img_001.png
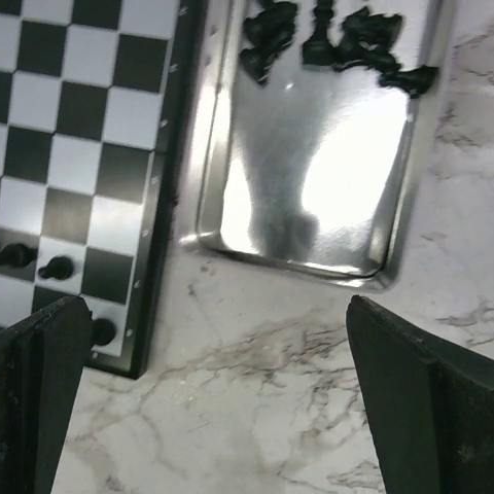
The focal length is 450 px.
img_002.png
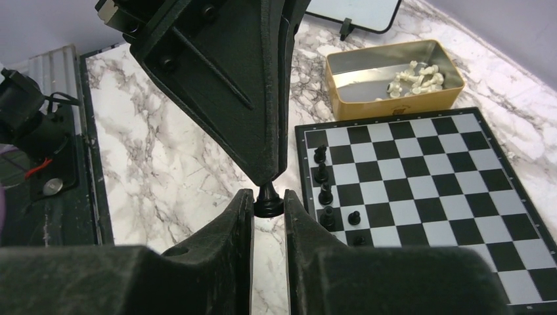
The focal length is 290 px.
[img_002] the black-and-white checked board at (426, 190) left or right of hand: right
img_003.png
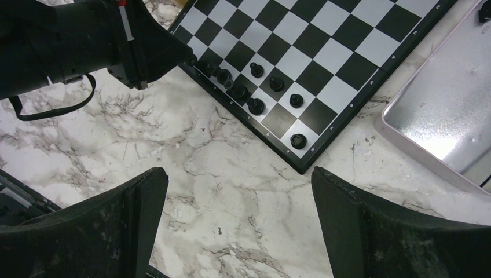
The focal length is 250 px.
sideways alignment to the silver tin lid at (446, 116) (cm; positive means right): +21
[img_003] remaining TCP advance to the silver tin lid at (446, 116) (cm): 10
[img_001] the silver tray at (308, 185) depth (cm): 26
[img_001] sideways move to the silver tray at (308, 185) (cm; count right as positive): +5
